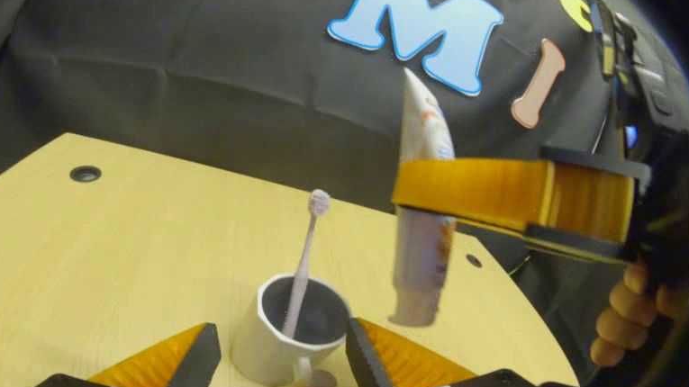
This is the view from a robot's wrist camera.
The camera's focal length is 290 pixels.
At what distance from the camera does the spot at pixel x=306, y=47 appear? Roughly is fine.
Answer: 50 cm
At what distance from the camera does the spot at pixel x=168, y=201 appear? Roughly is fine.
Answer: 40 cm
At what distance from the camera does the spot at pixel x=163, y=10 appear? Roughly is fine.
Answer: 37 cm
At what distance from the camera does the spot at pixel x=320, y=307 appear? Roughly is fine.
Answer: 24 cm
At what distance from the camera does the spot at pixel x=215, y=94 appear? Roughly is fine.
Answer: 50 cm
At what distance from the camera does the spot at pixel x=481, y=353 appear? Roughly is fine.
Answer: 38 cm
